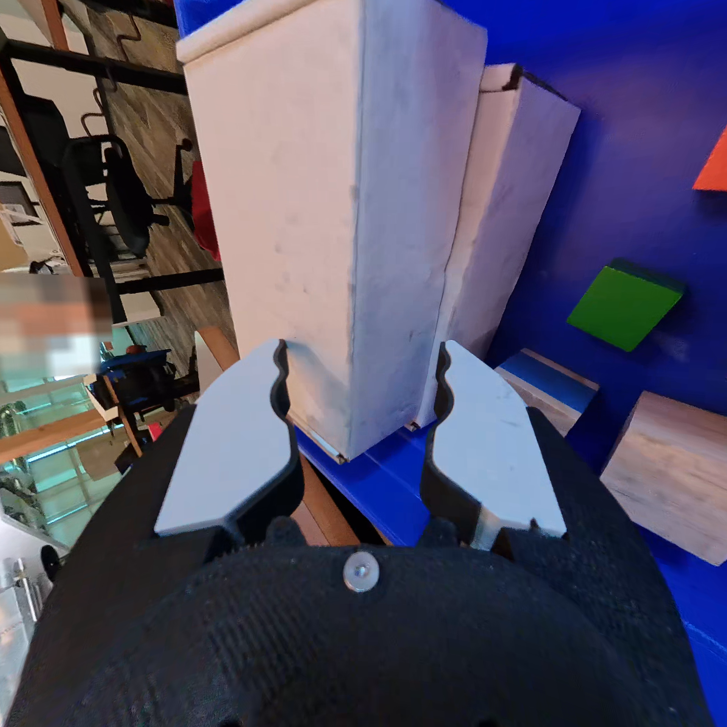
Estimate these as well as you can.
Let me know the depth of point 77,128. 2.96 m
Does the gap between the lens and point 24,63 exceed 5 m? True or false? false
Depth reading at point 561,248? 0.14 m
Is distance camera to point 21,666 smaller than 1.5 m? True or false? false
